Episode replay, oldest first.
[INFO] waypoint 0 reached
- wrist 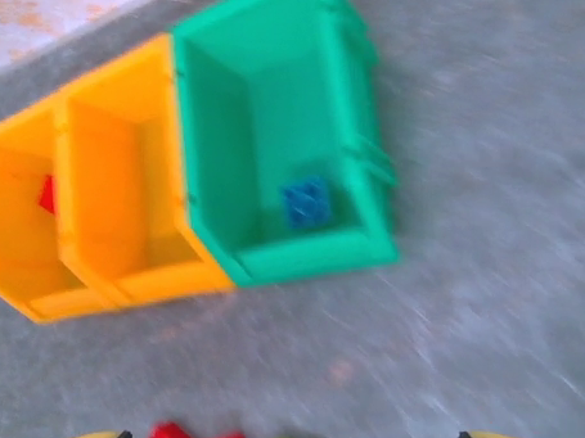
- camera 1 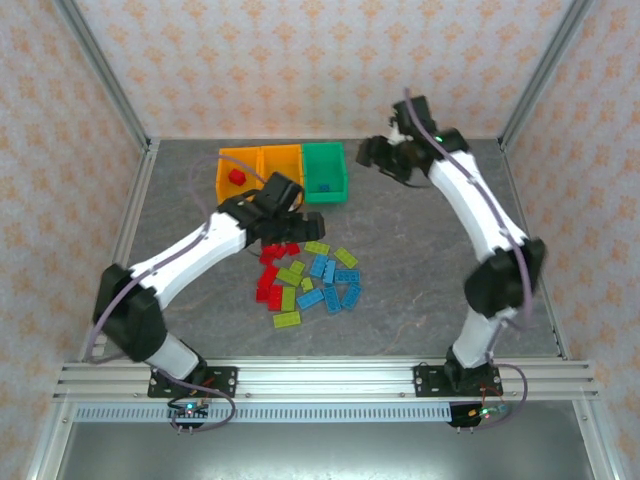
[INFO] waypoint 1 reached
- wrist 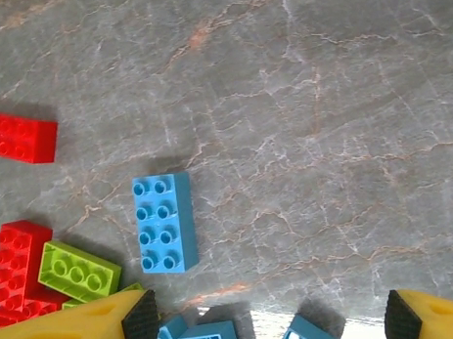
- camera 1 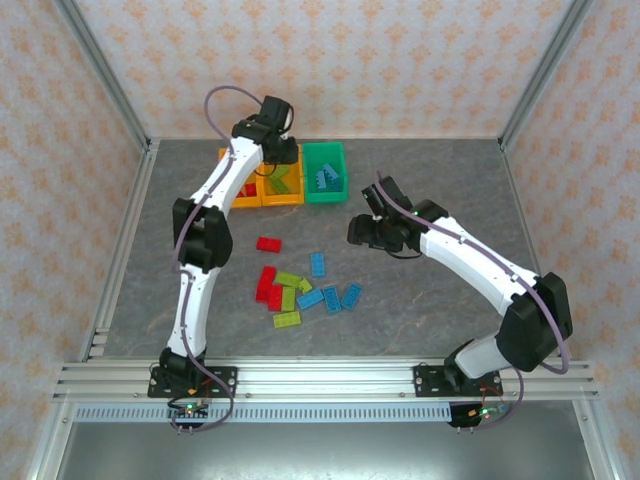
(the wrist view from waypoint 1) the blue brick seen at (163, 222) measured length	0.062 m
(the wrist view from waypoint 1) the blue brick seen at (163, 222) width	0.036 m
